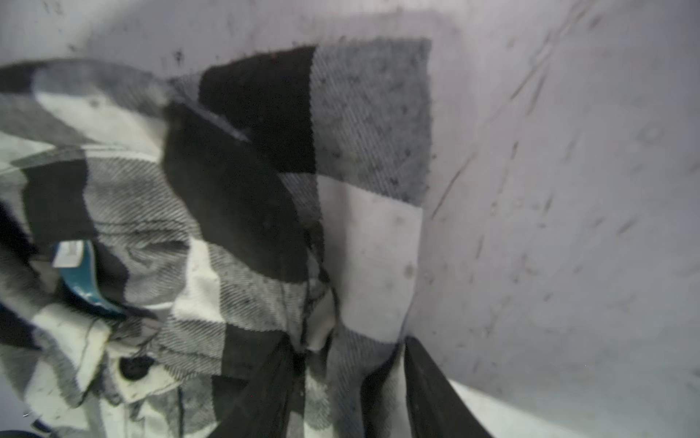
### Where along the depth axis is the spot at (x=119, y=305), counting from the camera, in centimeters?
About 10.0 cm.

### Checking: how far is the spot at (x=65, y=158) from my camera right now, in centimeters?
Maybe 8.0 cm.

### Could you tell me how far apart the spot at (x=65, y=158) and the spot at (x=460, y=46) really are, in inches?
Best guess: 4.9 in.

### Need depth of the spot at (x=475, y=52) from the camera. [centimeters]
Estimated at 6.6 cm.

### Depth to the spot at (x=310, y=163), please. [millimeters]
Roughly 75 mm.

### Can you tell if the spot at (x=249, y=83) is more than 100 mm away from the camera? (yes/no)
no

